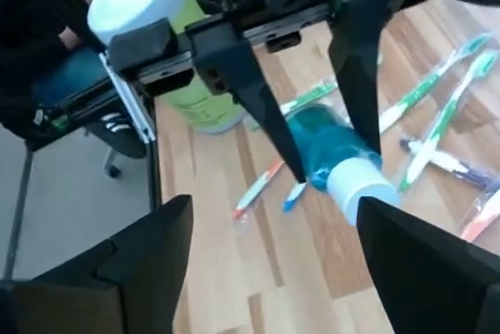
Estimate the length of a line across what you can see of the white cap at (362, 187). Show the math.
Actual span ≈ 2.2 cm
Edges: (338, 205), (382, 174)
Span in the image = √((382 - 338)² + (205 - 174)²) = 54 px
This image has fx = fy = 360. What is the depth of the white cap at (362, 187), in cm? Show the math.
Depth = focal length · actual span / span in the image = 360 · 2.2 / 54 = 14.7 cm
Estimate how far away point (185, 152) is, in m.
0.52
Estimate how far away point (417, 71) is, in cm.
42.0
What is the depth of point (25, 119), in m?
0.65
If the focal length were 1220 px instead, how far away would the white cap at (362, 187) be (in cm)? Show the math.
Depth = focal length · actual span / span in the image = 1220 · 2.2 / 54 = 49.7 cm
